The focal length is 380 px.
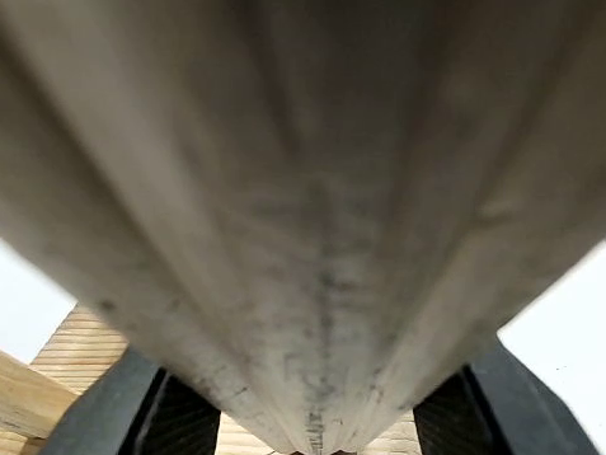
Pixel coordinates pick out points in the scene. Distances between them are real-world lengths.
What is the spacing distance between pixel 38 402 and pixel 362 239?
7.34 inches

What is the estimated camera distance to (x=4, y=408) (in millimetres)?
157

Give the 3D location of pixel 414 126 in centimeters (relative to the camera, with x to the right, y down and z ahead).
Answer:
(0.9, -0.8, 3.2)

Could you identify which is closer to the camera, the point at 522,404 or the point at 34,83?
the point at 34,83

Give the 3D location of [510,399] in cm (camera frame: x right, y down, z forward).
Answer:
(3.2, 2.6, 5.7)

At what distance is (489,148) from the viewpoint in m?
0.034

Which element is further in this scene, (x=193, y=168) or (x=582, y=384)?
(x=582, y=384)

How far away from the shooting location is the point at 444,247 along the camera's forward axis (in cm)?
4.1

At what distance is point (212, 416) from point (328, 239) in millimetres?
57

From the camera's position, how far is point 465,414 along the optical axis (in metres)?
0.059

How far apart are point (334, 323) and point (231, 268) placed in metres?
0.016

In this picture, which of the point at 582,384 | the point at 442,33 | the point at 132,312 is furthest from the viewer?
the point at 582,384

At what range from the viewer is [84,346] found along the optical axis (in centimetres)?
19.2

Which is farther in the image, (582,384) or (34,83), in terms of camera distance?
(582,384)

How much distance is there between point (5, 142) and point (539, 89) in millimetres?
44

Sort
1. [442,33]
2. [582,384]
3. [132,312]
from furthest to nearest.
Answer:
[582,384] > [132,312] > [442,33]

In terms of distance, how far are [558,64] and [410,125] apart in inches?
0.45

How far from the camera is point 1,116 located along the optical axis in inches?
1.27

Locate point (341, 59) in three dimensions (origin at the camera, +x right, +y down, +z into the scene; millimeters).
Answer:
(3, -12, 29)

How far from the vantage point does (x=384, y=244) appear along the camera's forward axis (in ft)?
0.131

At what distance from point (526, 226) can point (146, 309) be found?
0.045 m

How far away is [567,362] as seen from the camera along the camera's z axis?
0.684ft

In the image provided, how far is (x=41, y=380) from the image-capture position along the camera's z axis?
163 millimetres
